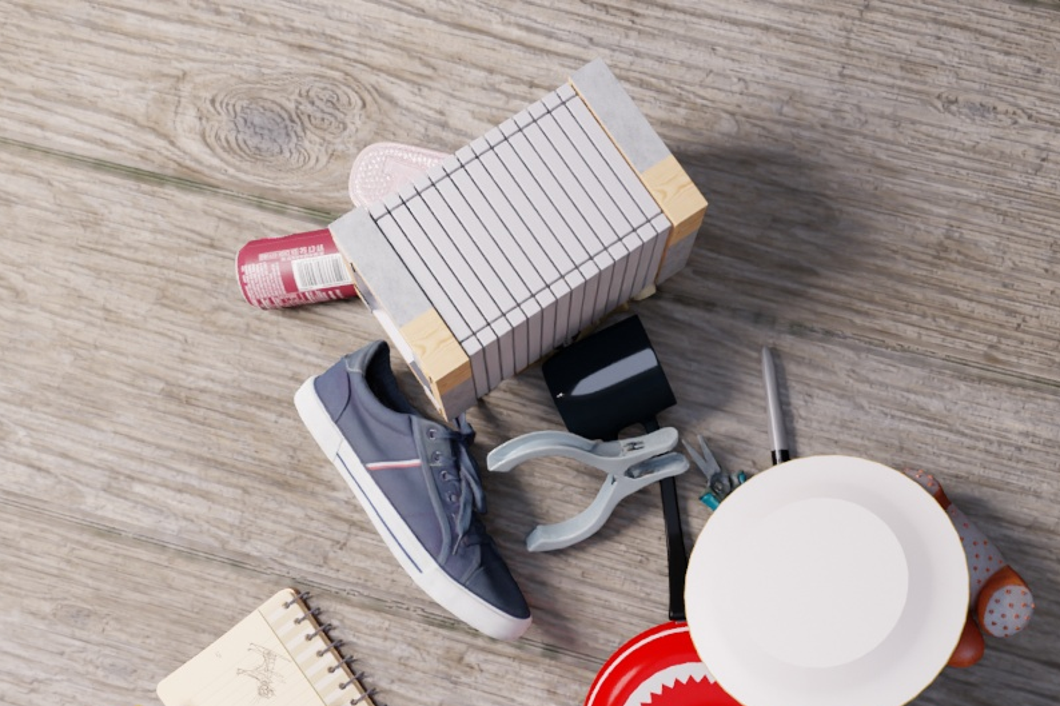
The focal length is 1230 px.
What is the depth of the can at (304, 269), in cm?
110.1
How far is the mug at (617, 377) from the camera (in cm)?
106.1
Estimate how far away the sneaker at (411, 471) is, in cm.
105.7
